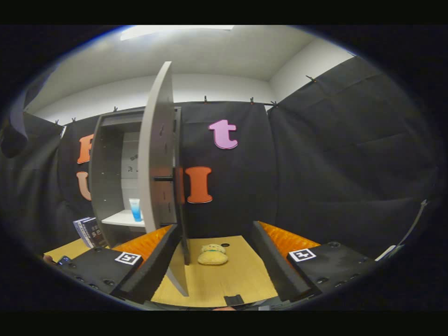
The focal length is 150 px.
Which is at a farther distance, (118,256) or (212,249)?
(212,249)

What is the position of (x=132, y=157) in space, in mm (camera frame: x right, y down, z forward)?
(-532, -73, 778)

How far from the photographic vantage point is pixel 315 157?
0.859 metres

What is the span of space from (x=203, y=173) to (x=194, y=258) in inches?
24.93

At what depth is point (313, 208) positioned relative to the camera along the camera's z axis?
0.824 metres

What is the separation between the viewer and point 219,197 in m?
1.052

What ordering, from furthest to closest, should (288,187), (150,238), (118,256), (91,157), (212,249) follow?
(288,187) > (212,249) > (91,157) > (150,238) > (118,256)

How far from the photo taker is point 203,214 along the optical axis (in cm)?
102.8

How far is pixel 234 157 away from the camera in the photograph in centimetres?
109.8

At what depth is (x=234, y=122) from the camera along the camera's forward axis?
1140 mm

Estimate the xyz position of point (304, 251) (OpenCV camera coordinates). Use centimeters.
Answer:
(5.7, 6.4, 8.0)

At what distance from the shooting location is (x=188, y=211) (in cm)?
101.5

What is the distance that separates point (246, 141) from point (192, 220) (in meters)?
0.769

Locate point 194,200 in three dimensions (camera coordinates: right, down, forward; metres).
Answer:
(-0.207, 0.257, 1.020)

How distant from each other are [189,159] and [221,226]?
0.600m

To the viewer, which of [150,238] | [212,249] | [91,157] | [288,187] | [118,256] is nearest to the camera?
[118,256]

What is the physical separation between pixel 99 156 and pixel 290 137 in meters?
1.182

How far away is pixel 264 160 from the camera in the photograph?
1.129 metres

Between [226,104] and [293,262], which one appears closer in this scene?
[293,262]

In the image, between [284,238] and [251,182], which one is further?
[251,182]

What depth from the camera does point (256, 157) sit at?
1.122m

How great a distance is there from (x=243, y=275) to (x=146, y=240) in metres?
0.670

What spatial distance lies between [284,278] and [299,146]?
105.5cm
